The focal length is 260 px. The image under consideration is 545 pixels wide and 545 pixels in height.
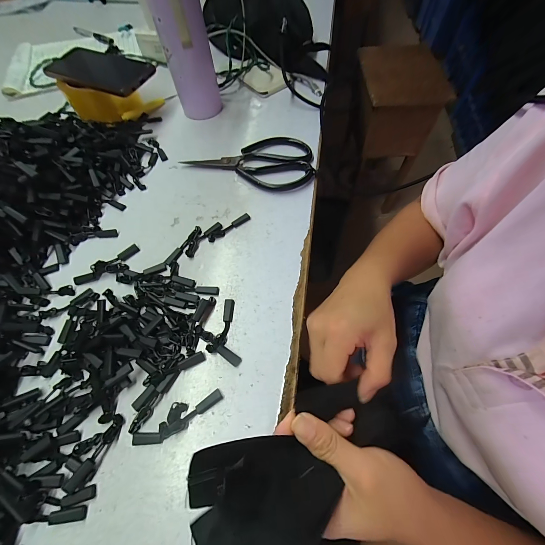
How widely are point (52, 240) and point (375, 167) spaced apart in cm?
110.9

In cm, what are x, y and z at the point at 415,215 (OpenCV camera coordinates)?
(17.4, -7.0, 31.3)

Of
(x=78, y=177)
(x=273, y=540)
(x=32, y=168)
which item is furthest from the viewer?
(x=78, y=177)

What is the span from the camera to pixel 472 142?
137.6 centimetres

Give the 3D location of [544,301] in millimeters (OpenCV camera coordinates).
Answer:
(181, 19, 171)

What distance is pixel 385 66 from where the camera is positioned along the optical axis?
0.858m

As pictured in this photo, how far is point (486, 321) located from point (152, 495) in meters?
0.293

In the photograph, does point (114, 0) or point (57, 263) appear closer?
point (57, 263)

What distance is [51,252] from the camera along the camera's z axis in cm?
30.9

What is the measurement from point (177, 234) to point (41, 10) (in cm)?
84.5

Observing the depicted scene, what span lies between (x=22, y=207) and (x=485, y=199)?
0.466 m

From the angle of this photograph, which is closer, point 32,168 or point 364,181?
point 32,168

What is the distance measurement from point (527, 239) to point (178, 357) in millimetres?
301

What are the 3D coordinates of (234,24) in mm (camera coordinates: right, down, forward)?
(-65, -422, 437)

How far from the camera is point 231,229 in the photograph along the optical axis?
313mm

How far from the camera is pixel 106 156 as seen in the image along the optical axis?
34.8 centimetres

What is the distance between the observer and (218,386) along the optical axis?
0.235 meters

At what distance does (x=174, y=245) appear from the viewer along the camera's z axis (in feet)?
1.007

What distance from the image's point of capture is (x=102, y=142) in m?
0.367

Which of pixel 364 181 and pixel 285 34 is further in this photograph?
pixel 364 181

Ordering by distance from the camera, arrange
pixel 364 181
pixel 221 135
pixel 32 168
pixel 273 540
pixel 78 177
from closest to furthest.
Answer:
pixel 273 540, pixel 32 168, pixel 78 177, pixel 221 135, pixel 364 181

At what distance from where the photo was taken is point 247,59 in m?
0.479

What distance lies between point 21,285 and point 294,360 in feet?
1.014
